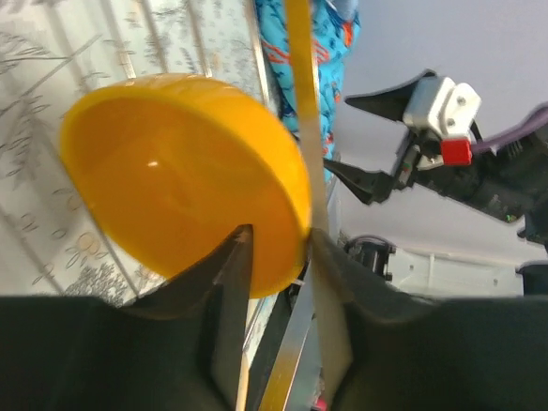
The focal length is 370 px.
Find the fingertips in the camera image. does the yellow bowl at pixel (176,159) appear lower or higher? Higher.
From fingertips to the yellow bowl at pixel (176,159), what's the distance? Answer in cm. Approximately 6.6 centimetres.
